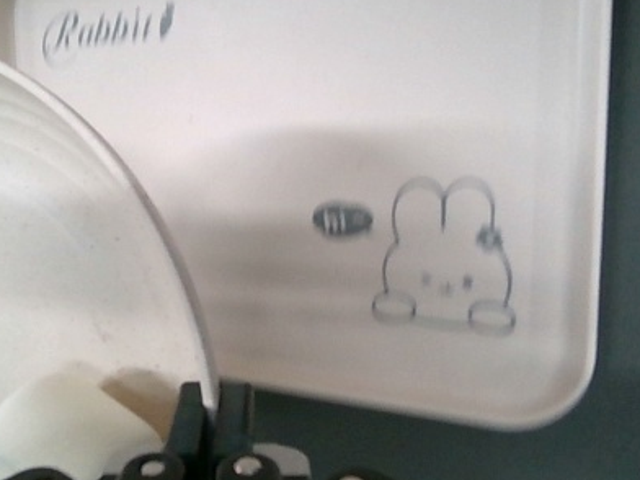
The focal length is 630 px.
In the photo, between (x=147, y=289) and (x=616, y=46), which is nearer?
(x=147, y=289)

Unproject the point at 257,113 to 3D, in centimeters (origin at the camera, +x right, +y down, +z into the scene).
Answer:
(-2.9, -5.9, 28.9)

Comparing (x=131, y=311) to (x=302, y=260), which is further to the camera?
(x=302, y=260)

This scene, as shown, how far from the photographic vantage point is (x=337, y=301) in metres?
0.290

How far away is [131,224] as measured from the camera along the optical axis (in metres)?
0.158

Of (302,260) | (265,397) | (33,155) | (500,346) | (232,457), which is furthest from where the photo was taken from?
(265,397)

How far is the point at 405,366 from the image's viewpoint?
0.931 feet

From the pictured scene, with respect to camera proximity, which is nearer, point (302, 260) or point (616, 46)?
point (616, 46)

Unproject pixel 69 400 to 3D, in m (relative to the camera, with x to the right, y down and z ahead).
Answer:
(-0.068, 0.044, 0.167)

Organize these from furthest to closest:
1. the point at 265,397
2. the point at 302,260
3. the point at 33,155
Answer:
the point at 265,397 > the point at 302,260 > the point at 33,155

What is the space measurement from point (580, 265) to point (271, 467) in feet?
0.572

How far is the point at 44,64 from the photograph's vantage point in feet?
1.060

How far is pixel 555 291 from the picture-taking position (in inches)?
10.17

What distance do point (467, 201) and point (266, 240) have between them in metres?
0.092

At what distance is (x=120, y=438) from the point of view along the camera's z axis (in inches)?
6.25

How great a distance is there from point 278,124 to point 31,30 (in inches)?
6.14

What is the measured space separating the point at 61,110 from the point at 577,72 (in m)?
0.190

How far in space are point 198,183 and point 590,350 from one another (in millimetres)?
183

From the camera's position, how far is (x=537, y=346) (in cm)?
26.4

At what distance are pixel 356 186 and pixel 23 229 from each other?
0.148m

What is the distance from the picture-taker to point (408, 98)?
0.267 metres

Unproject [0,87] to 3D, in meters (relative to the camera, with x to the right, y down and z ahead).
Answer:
(-0.083, -0.040, 0.154)

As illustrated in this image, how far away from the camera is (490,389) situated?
273mm
